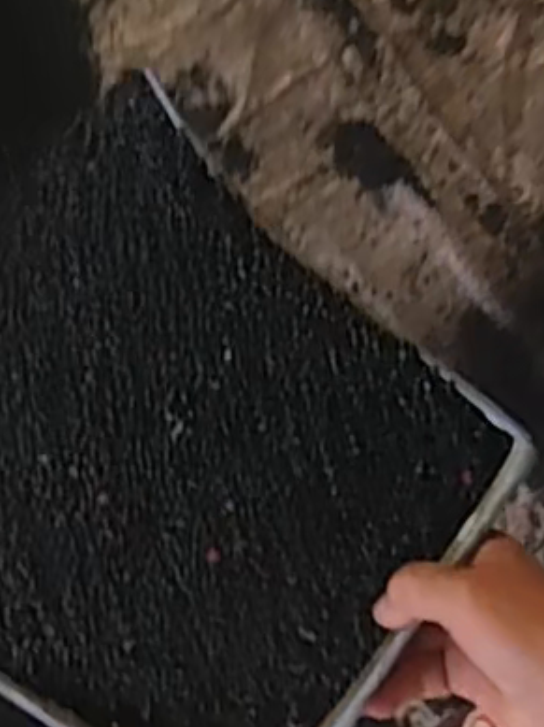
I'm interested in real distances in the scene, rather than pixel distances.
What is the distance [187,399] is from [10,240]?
0.10 m

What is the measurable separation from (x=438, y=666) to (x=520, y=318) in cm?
52.6

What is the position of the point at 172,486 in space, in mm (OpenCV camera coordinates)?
(-41, 51, 449)

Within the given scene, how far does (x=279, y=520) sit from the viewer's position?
1.498ft

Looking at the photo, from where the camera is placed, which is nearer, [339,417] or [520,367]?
[339,417]

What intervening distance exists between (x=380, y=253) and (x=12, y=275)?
21.81 inches

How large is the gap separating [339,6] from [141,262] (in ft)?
2.03

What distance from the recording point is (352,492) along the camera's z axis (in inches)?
18.12

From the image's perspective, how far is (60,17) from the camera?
1005mm

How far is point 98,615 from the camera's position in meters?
0.45

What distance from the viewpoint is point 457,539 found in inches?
18.33

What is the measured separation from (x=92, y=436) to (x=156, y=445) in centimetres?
2.6

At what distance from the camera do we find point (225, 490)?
0.45m

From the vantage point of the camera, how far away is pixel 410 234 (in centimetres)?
97.0

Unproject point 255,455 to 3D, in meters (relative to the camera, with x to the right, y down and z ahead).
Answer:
(-0.007, 0.038, 0.452)

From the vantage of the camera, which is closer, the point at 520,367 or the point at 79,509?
the point at 79,509

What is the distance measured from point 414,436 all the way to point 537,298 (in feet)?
1.75

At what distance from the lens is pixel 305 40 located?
98.5 centimetres

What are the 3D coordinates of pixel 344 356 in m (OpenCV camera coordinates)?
(0.030, -0.003, 0.453)

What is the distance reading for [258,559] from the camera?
0.46 meters
